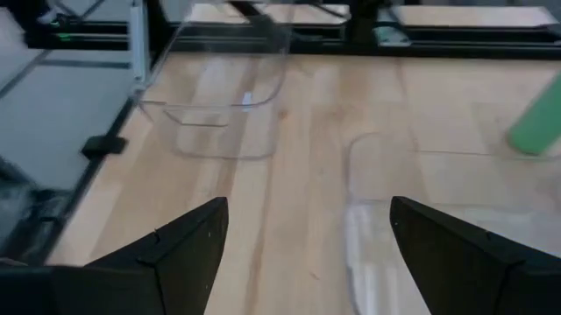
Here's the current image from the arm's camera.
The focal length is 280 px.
> Estimate the distance between the camera and the green bottle. Use meters.
0.347m
> Relative to my fingertips, how far to the side is the green bottle? Use meters.
0.303m right
